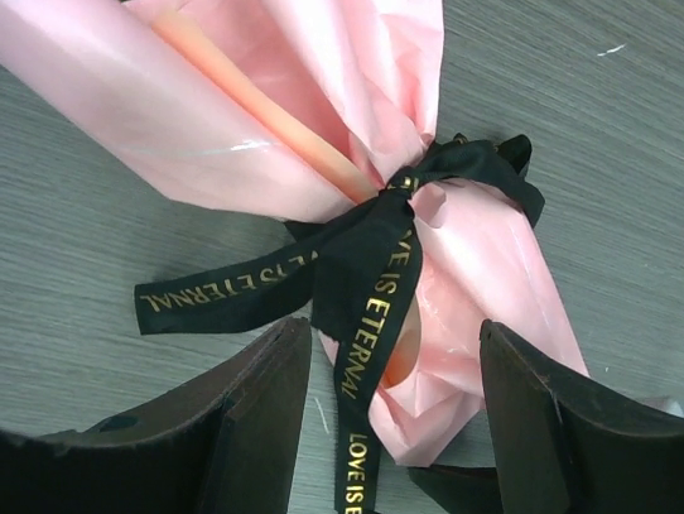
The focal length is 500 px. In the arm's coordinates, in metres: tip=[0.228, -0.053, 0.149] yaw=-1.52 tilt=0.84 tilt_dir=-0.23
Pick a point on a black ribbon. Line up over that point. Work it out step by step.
Black ribbon: at (355, 264)
Where the gripper would land: (352, 303)
Offset right in the picture ≈ 0.000 m
Offset up in the picture ≈ 0.017 m
Picture right, in the arm's axes = (cos(yaw), sin(yaw)) = (cos(-1.52), sin(-1.52)) = (0.051, -0.999)
Picture up, in the arm's axes = (-sin(yaw), cos(yaw)) = (0.999, 0.051)
Move = offset right × picture right + offset up × picture up = 0.000 × (0.051, -0.999) + 0.017 × (0.999, 0.051) = (0.017, 0.001) m
Target = tip + move = (0.228, -0.053) + (0.017, 0.001) = (0.245, -0.052) m
Length of the move = √(0.017² + 0.001²) = 0.017 m
Lined up to begin with (within 0.02 m)? 0.017 < 0.02, so yes
